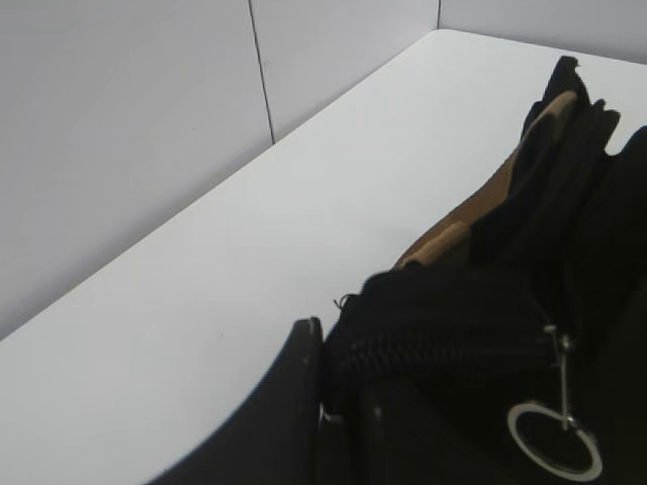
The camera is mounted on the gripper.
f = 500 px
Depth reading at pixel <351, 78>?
around 0.709 m

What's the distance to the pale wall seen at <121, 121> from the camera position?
around 0.450 m

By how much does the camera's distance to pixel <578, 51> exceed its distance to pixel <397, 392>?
around 0.670 m

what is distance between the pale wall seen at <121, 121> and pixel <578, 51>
around 0.664 m

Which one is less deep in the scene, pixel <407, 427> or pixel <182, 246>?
pixel <407, 427>

